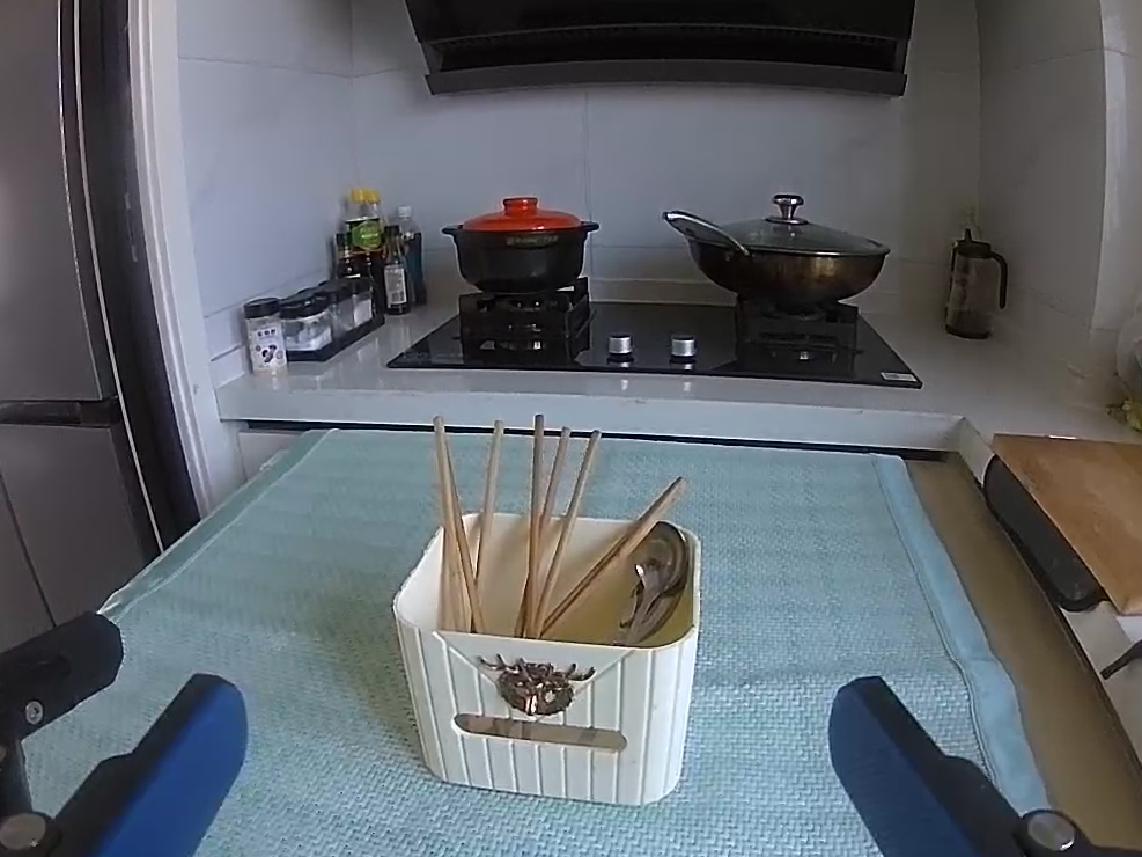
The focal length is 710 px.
Question: Looking at the picture, what's the actual width of the red-lidded pot @ (517, 249)? In millimeters, please. Tell me briefly.
Answer: roughly 203mm

Question: Estimate how far from the lens the metal spoon @ (658, 563) is. In millimeters, please. Tell me briefly.
Answer: Maybe 437mm.

Question: Which is the more faraway one, the wok @ (780, 259) or the wooden cutting board @ (1140, 547)? Tell me briefly.
Answer: the wok

